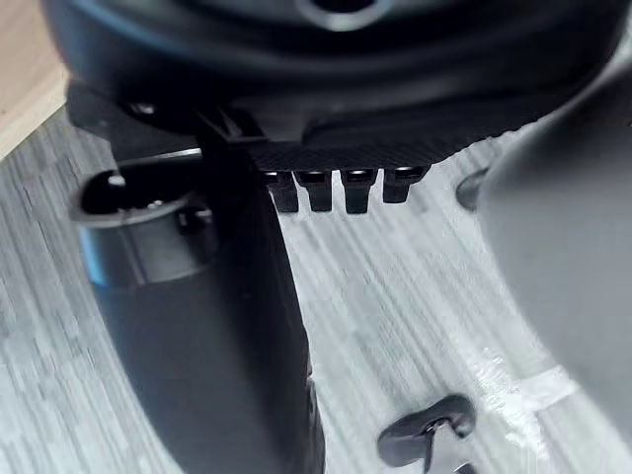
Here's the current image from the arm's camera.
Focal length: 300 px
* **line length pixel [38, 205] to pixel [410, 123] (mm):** 1075
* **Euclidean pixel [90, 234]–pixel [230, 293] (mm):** 21
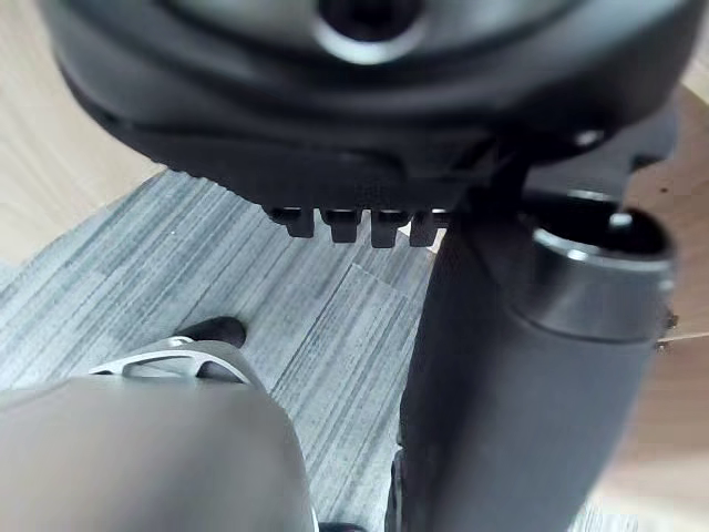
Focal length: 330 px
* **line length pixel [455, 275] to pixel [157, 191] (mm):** 659
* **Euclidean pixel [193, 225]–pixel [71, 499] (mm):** 528
